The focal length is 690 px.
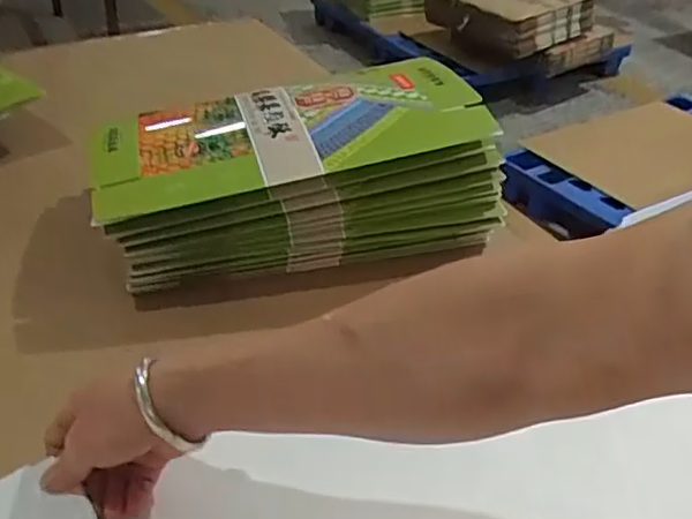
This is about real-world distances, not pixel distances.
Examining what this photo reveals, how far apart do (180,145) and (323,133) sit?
0.135 metres

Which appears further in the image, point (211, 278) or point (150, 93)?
point (150, 93)

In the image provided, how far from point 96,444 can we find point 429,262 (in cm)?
43.0

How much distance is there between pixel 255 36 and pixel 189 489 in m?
0.840

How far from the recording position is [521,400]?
1.002 feet

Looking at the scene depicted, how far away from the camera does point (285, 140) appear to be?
655mm

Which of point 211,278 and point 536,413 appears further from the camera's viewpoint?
point 211,278

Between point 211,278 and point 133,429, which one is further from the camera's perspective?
point 211,278

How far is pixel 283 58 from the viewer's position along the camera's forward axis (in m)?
1.146

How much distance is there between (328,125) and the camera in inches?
26.45

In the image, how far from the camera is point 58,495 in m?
0.428

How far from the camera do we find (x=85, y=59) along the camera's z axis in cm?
117.3

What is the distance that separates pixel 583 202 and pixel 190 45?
1.296m

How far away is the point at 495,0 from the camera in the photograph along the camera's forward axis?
8.431ft

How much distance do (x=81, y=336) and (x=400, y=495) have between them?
311 millimetres

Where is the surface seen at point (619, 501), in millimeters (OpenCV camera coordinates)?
(185, 163, 468)

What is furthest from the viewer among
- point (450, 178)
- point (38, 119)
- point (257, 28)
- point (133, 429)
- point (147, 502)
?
point (257, 28)

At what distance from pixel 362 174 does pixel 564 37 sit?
2386mm

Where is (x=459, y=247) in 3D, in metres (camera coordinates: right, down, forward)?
(0.123, -0.013, 0.751)

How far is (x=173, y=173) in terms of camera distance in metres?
0.616

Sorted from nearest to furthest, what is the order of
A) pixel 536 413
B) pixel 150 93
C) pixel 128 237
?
pixel 536 413, pixel 128 237, pixel 150 93

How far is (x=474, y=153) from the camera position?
2.230 ft

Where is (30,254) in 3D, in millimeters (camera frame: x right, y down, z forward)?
(-303, -5, 666)
